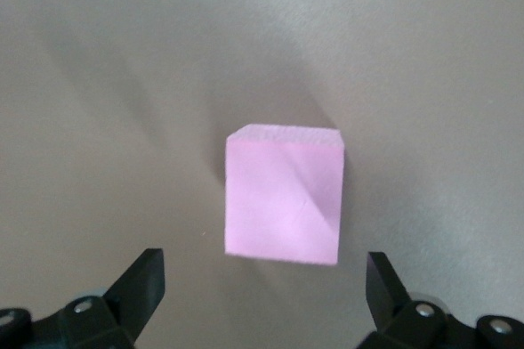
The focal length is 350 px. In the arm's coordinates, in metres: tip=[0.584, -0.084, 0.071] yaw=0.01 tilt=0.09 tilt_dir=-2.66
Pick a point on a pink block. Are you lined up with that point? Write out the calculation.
Pink block: pixel (283, 170)
Going straight down, the gripper lands at: (270, 253)
Gap right in the image ≈ 0.008 m
Gap up in the image ≈ 0.044 m
Image right, in the arm's axes = (cos(yaw), sin(yaw)) = (cos(0.01), sin(0.01)) = (1.000, 0.010)
Image up, in the arm's axes = (-sin(yaw), cos(yaw)) = (-0.010, 1.000)
Move = gap right × image right + gap up × image up = 0.008 × (1.000, 0.010) + 0.044 × (-0.010, 1.000) = (0.008, 0.044) m
Target = tip + move = (0.584, -0.084) + (0.008, 0.044) = (0.592, -0.040) m
Length of the move = √(0.008² + 0.044²) = 0.045 m
Lined up (within 0.02 m)? 0.045 ≥ 0.02, so no
